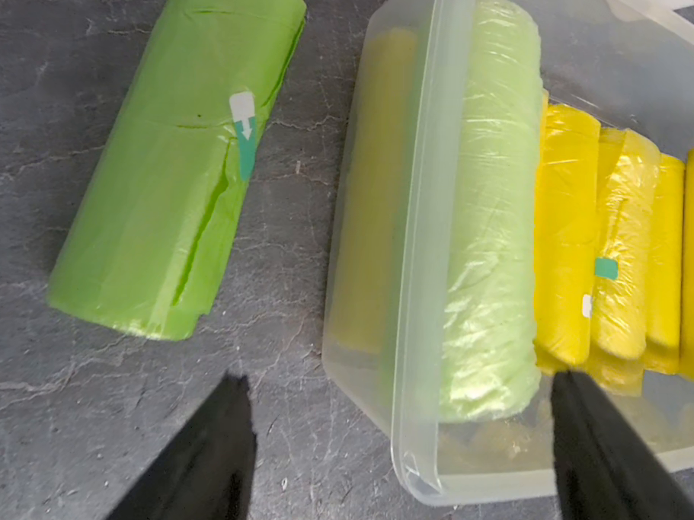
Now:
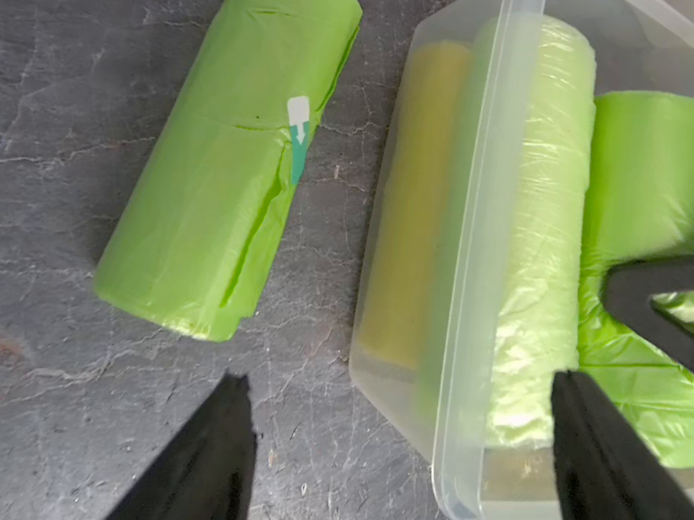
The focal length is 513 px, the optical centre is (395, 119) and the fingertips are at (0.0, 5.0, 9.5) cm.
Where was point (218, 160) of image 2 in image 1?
[162, 160]
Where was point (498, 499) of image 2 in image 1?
[459, 473]
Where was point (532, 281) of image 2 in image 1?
[482, 255]
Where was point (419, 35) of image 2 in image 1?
[373, 26]
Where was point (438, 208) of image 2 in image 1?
[393, 192]
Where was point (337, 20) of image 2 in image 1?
[278, 14]
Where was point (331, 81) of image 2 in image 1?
[278, 76]
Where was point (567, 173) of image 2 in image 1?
[513, 146]
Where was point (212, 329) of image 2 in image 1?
[166, 327]
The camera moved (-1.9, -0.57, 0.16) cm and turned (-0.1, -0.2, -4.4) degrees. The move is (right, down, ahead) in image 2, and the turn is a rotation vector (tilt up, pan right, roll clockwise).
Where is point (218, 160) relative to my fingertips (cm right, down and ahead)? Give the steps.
Match in image 1: (162, 160)
Lens distortion: small
Corrected for the turn = (162, 160) rotated by (0.1, 0.2, 4.4) degrees = (162, 141)
Parallax in x = 162 - 218 = -56 px
Pixels from centre = 162 - 395 = -233 px
Depth = (focal length × move right - pixels from centre × move ahead) / parallax = (513 × (-1.9) - (-233) × 0.16) / (-56) = (-974.7 - (-37.28)) / (-56) = -937.42 / (-56) = 16.7 cm
Right of the camera = (x - centre x) × depth / focal length = (218 - 395) × 16.7 / 513 = -5.8 cm
Down from the camera = (y - centre y) × depth / focal length = (160 - 119) × 16.7 / 513 = 1.3 cm
From the fingertips = (right, down, depth) - fingertips = (-5.8, 1.3, 16.7) - (0.0, 5.0, 9.5) = (-5.8, -3.7, 7.2) cm
Between the fingers? no
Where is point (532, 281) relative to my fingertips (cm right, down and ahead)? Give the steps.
Match in image 1: (482, 255)
Lens distortion: small
Corrected for the turn = (482, 255) rotated by (0.1, 0.2, 4.4) degrees = (473, 260)
Parallax in x = 473 - 532 = -59 px
Pixels from centre = 473 - 395 = 78 px
Depth = (focal length × move right - pixels from centre × move ahead) / parallax = (513 × (-1.9) - 78 × 0.16) / (-59) = (-974.7 - 12.48) / (-59) = -987.18 / (-59) = 16.7 cm
Right of the camera ≈ 4.4 cm
Down from the camera ≈ 4.9 cm
From the fingertips = (right, down, depth) - fingertips = (4.4, 4.9, 16.7) - (0.0, 5.0, 9.5) = (4.4, -0.1, 7.2) cm
Between the fingers? no
